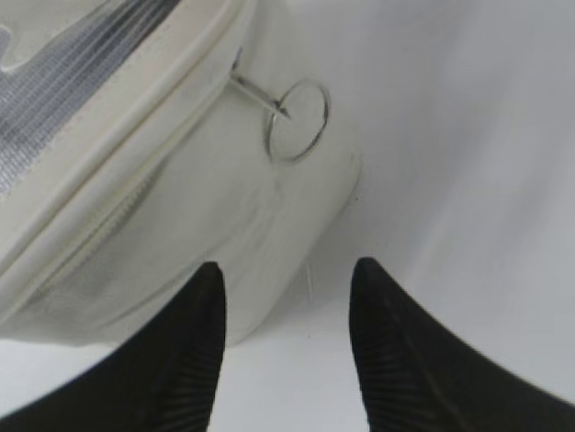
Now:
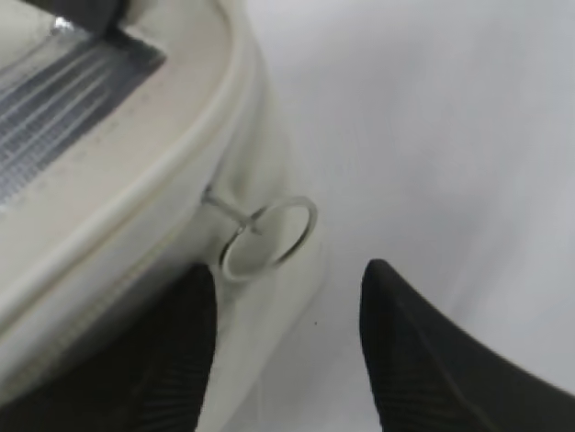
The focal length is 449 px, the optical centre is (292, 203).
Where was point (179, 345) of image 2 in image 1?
on the gripper
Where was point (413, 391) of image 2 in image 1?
on the gripper
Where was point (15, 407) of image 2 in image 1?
on the gripper
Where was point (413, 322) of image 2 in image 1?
on the gripper
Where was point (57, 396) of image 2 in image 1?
on the gripper
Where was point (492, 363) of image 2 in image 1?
on the gripper
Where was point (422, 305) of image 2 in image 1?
on the gripper
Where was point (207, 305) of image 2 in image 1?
on the gripper
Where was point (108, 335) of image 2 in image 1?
on the gripper
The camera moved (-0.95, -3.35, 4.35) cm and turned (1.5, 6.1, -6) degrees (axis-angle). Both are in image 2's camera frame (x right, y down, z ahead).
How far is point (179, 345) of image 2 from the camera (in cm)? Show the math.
In image 1: it moves with the camera, so can't triangulate
Estimated depth: about 8.8 cm
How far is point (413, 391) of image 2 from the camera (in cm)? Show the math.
In image 1: it moves with the camera, so can't triangulate
Estimated depth: about 7.8 cm
